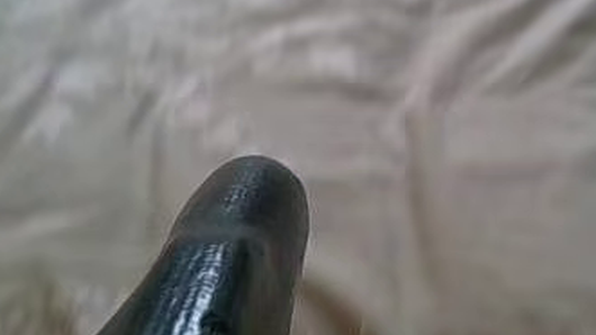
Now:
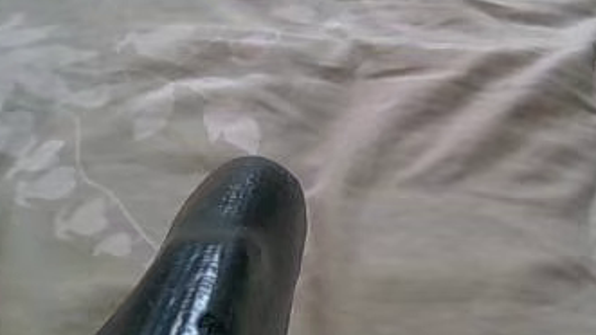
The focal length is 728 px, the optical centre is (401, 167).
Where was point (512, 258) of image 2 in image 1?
[575, 144]
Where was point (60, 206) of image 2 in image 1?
[202, 125]
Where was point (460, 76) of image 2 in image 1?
[523, 2]
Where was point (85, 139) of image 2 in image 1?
[215, 75]
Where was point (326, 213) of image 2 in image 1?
[416, 119]
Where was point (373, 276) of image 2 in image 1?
[459, 164]
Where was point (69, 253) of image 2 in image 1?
[214, 160]
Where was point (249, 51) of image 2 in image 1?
out of view
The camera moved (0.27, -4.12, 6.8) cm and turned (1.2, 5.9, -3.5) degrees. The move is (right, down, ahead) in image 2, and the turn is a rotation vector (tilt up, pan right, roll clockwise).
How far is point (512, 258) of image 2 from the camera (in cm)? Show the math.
In image 1: (575, 144)
Lens distortion: small
Corrected for the turn = (575, 144) rotated by (-1.2, -5.9, 3.5) degrees = (498, 168)
Shift in y = 168 − 258 = -90 px
Pixels from centre = 168 − 167 = 1 px
Depth = (focal length × move down − pixels from centre × move ahead) ÷ shift = (728 × (-4.12) − 1 × 6.8) ÷ (-90) = (-2999.36 − 6.8) ÷ (-90) = -3006.16 ÷ (-90) = 33.4 cm
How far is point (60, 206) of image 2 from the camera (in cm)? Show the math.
In image 1: (202, 125)
Lens distortion: small
Corrected for the turn = (202, 125) rotated by (-1.2, -5.9, 3.5) degrees = (122, 124)
Shift in y = 124 − 206 = -82 px
Pixels from centre = 124 − 167 = -43 px
Depth = (focal length × move down − pixels from centre × move ahead) ÷ shift = (728 × (-4.12) − (-43) × 6.8) ÷ (-82) = (-2999.36 − (-292.4)) ÷ (-82) = -2706.96 ÷ (-82) = 33.0 cm
